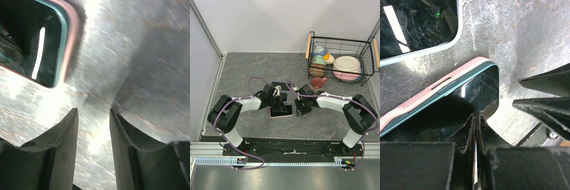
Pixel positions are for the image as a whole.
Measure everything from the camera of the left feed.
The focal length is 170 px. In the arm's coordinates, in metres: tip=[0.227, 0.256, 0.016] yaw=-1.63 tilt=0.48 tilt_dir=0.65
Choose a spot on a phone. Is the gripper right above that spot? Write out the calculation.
Phone: at (42, 34)
Where the gripper would land: (96, 107)
Gap right in the image ≈ -0.033 m
Gap up in the image ≈ 0.068 m
Image right, in the arm's axes = (cos(yaw), sin(yaw)) = (cos(-1.63), sin(-1.63)) = (-0.059, -0.998)
Image up, in the arm's axes = (-sin(yaw), cos(yaw)) = (0.998, -0.059)
Move = gap right * image right + gap up * image up = -0.033 * (-0.059, -0.998) + 0.068 * (0.998, -0.059) = (0.070, 0.029) m
Goal = tip + move = (0.227, 0.256) + (0.070, 0.029) = (0.297, 0.285) m
Distance to move = sqrt(0.070^2 + 0.029^2) = 0.076 m
Lined up (within 0.02 m)? 0.076 >= 0.02, so no
